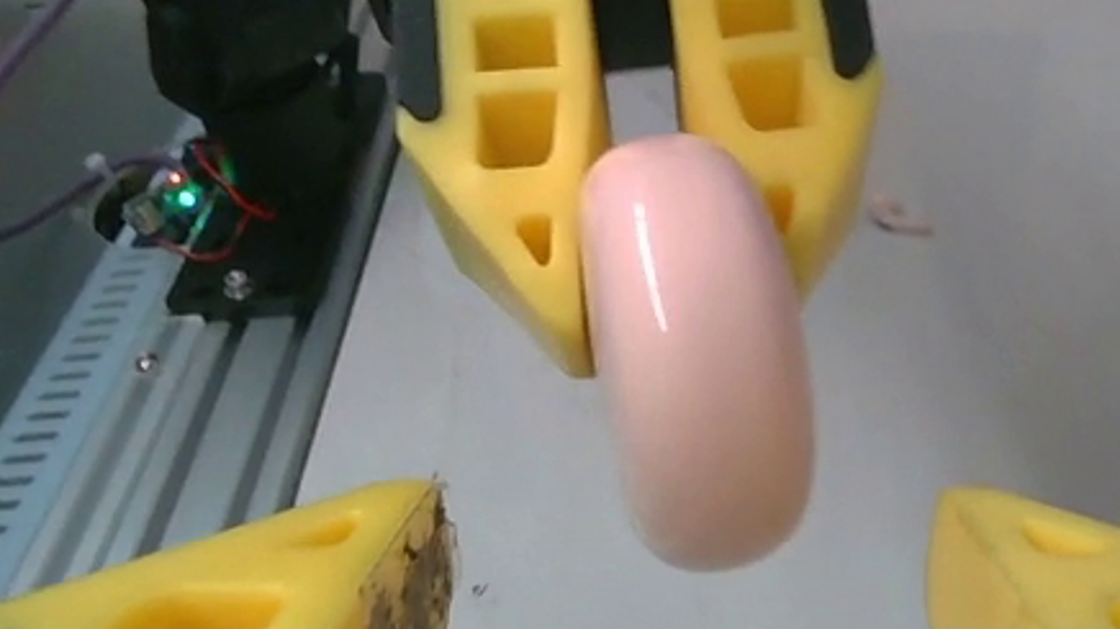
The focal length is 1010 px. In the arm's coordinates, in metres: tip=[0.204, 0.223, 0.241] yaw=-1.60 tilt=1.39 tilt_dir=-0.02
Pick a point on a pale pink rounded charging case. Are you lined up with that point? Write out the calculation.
Pale pink rounded charging case: at (689, 286)
Going straight down, the gripper lands at: (692, 579)
Error right in the picture ≈ 0.000 m
Error up in the picture ≈ 0.019 m
Picture right, in the arm's axes = (cos(yaw), sin(yaw)) = (cos(-1.60), sin(-1.60)) = (-0.029, -1.000)
Picture up, in the arm's axes = (-sin(yaw), cos(yaw)) = (1.000, -0.029)
Move = error right × picture right + error up × picture up = 0.000 × (-0.029, -1.000) + 0.019 × (1.000, -0.029) = (0.019, -0.001) m
New position = tip + move = (0.204, 0.223) + (0.019, -0.001) = (0.223, 0.222) m
Distance to move = √(0.019² + (-0.001)²) = 0.019 m
Lined up (within 0.02 m)? 0.019 < 0.02, so yes
